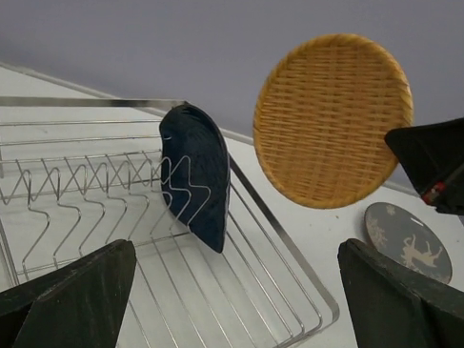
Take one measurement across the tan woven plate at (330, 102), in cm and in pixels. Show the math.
Real size ≈ 16.6 cm
Edge pixels: (301, 204), (360, 36)
Apparent size = sqrt((360 - 301)^2 + (204 - 36)^2) = 178 px
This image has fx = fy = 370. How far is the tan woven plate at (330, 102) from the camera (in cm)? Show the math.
Distance = focal length * real size / apparent size = 370 * 16.6 / 178 = 34.5 cm
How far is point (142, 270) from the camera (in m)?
0.477
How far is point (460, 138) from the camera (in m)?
0.264
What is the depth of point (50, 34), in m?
0.632
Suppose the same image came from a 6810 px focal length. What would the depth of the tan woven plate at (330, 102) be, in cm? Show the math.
Distance = focal length * real size / apparent size = 6810 * 16.6 / 178 = 635.1 cm
